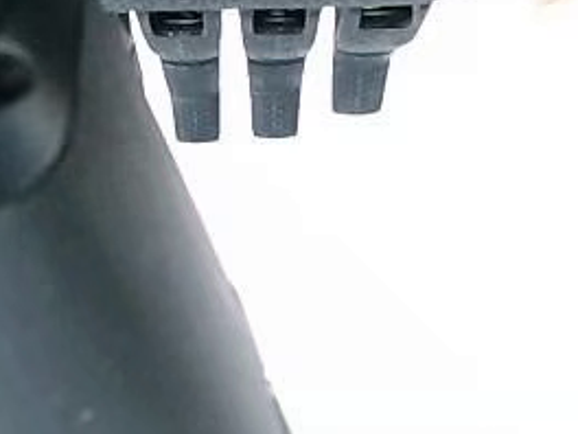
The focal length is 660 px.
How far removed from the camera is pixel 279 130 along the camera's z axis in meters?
0.176

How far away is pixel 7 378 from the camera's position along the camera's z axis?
0.206 ft

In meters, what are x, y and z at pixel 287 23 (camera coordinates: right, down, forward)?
(-0.001, -0.039, 0.132)

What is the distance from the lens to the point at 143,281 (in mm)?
68

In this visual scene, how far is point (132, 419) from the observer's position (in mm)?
71

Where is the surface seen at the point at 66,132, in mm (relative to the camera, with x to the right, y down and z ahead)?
(-20, -8, 57)

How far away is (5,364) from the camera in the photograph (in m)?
0.062

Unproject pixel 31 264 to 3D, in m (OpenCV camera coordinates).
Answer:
(-0.024, 0.004, 0.058)

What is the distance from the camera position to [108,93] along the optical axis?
2.44 inches

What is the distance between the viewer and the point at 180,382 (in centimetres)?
7.4

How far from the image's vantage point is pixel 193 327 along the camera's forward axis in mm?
75

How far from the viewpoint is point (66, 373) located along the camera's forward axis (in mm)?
65
